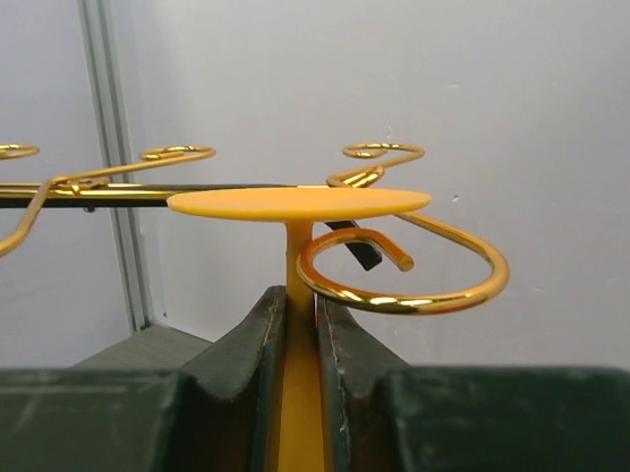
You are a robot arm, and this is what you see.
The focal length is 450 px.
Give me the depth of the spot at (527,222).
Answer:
38.6 centimetres
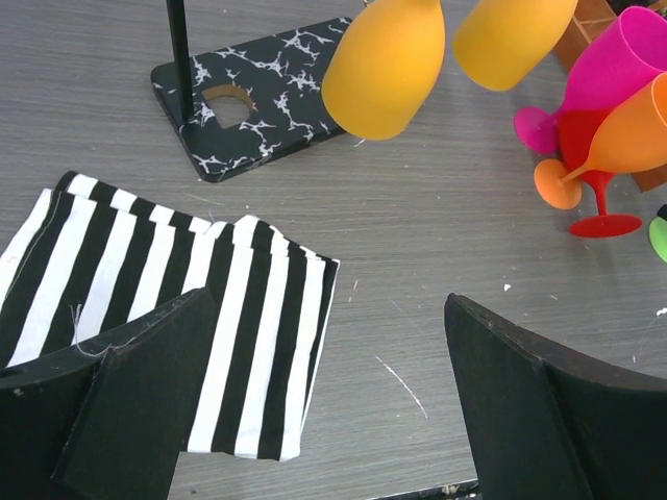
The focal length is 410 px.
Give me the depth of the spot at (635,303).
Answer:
51.4 centimetres
